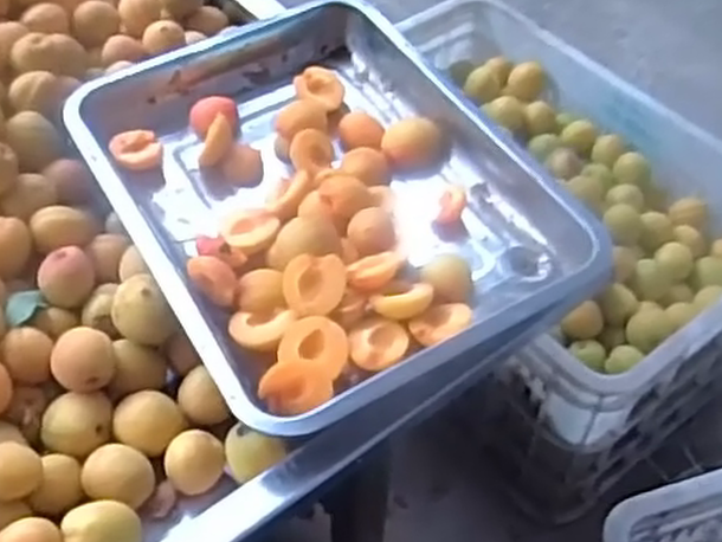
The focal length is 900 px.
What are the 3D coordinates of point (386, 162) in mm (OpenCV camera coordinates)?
(19, -80, 668)

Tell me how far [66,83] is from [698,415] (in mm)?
796

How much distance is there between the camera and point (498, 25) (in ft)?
3.62

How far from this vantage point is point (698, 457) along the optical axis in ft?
3.42

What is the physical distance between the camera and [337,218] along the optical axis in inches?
23.98

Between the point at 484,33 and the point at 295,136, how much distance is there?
55.8cm

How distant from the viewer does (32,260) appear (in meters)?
0.62

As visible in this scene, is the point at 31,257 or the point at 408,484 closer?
the point at 31,257

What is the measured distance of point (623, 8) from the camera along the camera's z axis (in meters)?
1.62

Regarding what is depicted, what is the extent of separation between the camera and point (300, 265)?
22.11 inches

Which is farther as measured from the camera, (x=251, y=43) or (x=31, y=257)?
(x=251, y=43)

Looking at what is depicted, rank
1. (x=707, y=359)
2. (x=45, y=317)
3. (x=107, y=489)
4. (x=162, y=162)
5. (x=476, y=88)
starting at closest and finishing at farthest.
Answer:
(x=107, y=489) → (x=45, y=317) → (x=162, y=162) → (x=707, y=359) → (x=476, y=88)

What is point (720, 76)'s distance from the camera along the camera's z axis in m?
1.50

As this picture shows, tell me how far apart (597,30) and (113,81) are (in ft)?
3.46

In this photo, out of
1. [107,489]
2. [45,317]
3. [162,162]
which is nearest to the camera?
[107,489]

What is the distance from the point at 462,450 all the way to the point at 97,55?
562mm

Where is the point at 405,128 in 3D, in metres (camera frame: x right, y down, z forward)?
(0.033, -0.106, 0.667)

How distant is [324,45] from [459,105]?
0.542ft

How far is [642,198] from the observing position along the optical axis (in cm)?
98.0

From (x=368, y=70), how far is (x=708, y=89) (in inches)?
38.01

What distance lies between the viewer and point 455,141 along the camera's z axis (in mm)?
662

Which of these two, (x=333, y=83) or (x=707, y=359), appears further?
(x=707, y=359)

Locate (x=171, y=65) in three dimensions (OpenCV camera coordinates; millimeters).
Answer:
(-149, -162, 711)
